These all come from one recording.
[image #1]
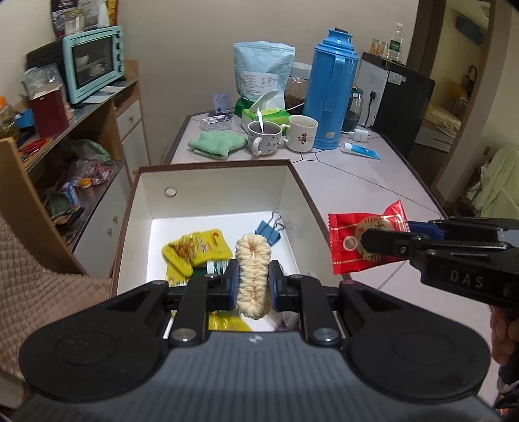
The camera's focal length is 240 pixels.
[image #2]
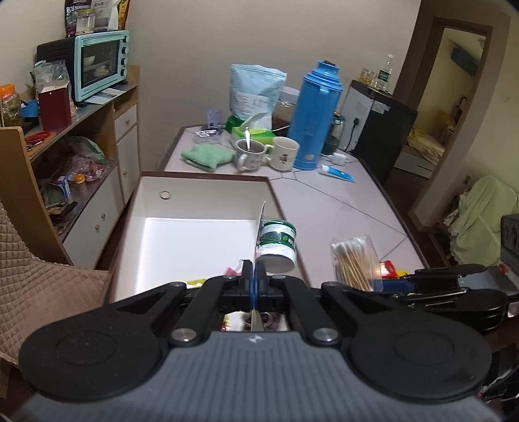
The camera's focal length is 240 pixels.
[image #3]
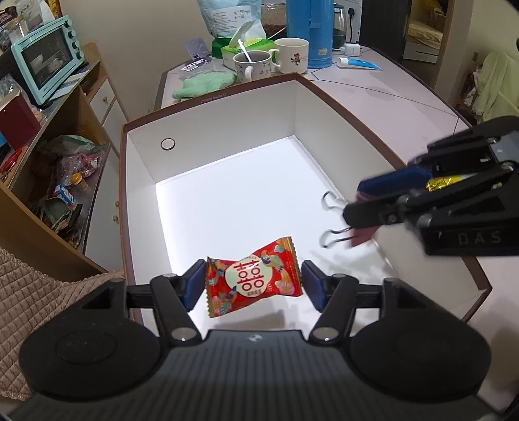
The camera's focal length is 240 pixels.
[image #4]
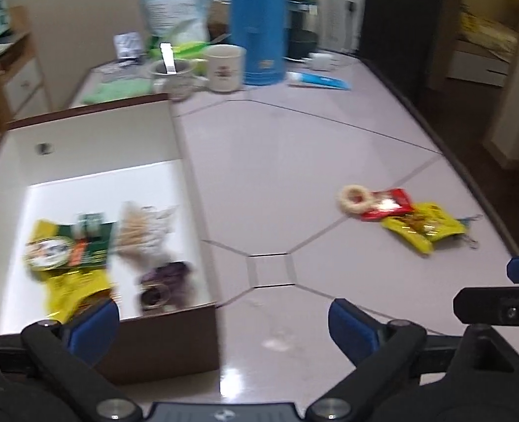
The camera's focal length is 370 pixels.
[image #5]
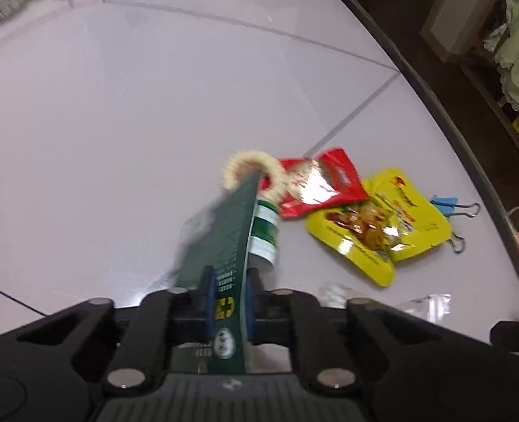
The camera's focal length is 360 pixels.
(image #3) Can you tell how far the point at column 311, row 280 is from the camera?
11.3 cm
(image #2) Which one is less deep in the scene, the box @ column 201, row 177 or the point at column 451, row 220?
the box @ column 201, row 177
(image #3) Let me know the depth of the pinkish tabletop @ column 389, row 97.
46.7 cm
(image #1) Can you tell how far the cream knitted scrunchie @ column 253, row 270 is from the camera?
13.9 cm
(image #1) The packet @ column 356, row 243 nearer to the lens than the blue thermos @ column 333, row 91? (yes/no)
yes
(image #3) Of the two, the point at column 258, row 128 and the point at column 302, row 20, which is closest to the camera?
the point at column 258, row 128
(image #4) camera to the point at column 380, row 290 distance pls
40.5 cm
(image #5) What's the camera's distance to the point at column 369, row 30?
43.6 cm
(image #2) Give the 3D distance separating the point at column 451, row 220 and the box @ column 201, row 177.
228.6 cm
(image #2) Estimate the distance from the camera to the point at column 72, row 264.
75.4 cm
